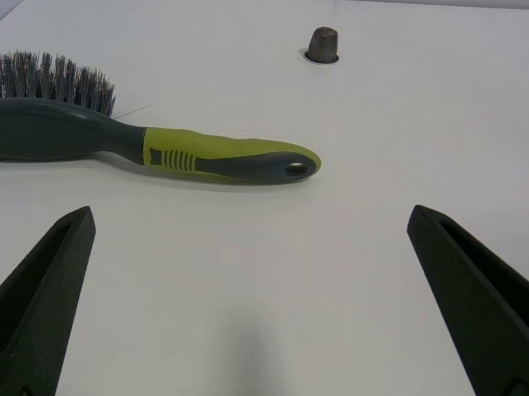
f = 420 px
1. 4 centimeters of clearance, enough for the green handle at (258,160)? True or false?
true
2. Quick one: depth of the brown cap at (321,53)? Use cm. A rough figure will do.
Estimated at 42 centimeters.
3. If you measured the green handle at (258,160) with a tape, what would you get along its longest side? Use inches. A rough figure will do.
About 4 inches, I think.
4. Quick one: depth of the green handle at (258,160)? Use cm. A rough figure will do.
Somewhere near 26 centimeters.
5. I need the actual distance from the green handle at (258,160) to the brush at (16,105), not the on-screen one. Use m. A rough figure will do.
Straight line: 0.16 meters.
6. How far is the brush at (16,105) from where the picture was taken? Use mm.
About 263 millimeters.
